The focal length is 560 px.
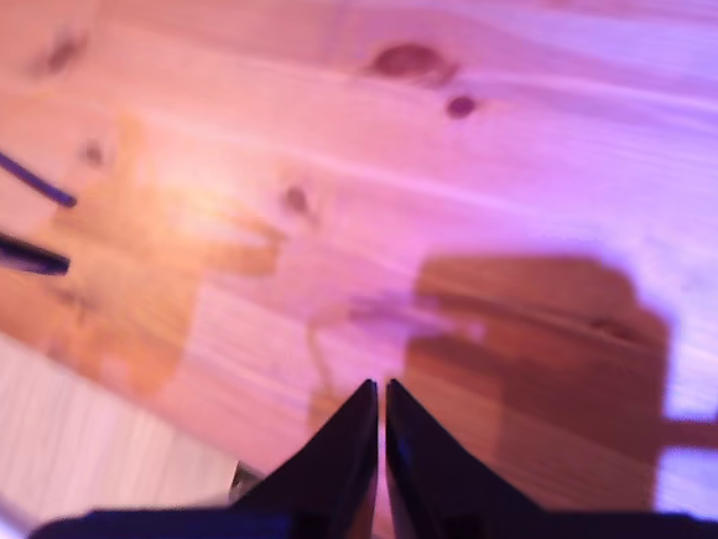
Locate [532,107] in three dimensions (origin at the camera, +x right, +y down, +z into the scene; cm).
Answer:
(8.4, -7.8, 26.9)

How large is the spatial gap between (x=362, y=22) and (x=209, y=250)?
0.156 metres

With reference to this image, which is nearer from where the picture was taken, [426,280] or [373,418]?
[373,418]

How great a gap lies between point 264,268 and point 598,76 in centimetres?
19.7

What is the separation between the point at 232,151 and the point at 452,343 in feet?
0.570

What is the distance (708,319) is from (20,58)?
0.472 m

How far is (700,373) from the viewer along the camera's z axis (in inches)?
9.08

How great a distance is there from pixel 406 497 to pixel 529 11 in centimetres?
25.4

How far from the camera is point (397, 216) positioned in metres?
0.291

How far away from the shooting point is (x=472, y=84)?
282 mm

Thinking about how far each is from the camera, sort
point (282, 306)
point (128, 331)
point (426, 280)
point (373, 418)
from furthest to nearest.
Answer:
1. point (128, 331)
2. point (282, 306)
3. point (426, 280)
4. point (373, 418)

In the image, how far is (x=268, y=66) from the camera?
13.11 inches

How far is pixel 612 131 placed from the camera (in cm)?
25.4

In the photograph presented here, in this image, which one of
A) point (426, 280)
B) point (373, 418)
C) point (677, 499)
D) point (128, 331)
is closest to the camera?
point (373, 418)

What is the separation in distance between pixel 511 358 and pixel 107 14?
1.144 ft

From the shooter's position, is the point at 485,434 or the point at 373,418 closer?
the point at 373,418

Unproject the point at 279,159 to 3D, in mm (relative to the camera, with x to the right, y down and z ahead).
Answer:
(-46, -63, 324)

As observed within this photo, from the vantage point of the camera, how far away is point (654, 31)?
0.824 feet

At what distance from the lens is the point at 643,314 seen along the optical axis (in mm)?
241

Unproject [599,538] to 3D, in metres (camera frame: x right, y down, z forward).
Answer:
(0.023, 0.026, 0.053)

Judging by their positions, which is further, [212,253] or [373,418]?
[212,253]

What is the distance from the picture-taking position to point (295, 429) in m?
0.303

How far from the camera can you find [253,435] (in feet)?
1.029
